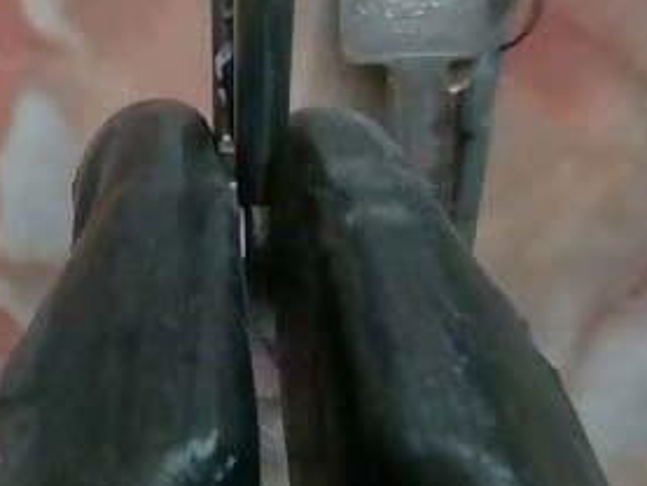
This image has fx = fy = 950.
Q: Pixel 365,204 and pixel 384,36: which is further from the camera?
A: pixel 384,36
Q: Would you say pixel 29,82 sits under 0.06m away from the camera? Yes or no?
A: no
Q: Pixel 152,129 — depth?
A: approx. 0.085m
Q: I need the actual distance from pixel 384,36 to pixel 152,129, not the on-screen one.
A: approx. 0.085m
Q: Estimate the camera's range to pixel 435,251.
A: approx. 0.072m
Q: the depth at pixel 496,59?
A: approx. 0.169m
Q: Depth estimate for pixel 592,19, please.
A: approx. 0.173m
